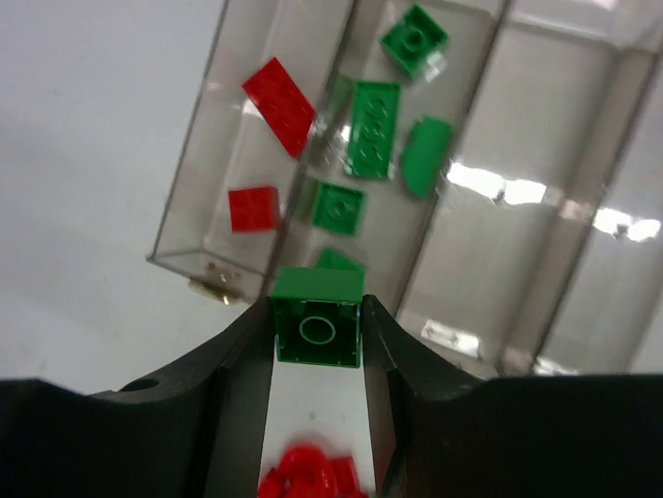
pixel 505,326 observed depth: 28.0 cm
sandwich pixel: no sandwich visible
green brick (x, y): 316,323
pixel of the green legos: 370,127
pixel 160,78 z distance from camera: 32.2 cm
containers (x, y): 565,208
